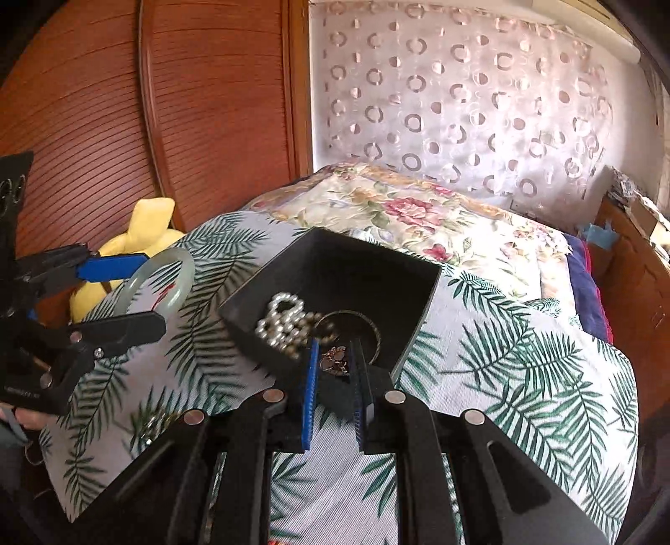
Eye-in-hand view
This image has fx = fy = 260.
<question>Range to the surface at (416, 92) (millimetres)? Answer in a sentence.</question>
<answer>The surface at (416, 92) sits 1420 mm from the camera.</answer>
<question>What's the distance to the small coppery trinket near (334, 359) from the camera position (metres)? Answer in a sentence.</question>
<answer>From the viewpoint of this photo, the small coppery trinket near (334, 359) is 0.181 m away.</answer>
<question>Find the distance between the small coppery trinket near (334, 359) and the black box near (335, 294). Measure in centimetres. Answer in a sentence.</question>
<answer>The small coppery trinket near (334, 359) and the black box near (335, 294) sit about 8.6 cm from each other.</answer>
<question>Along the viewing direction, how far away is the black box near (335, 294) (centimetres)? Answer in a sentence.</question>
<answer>From where the picture was taken, the black box near (335, 294) is about 25.4 cm away.</answer>
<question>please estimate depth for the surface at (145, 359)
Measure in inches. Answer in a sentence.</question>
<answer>From the viewpoint of this photo, the surface at (145, 359) is 7.8 in away.</answer>
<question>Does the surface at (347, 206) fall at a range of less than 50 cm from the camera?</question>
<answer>no</answer>
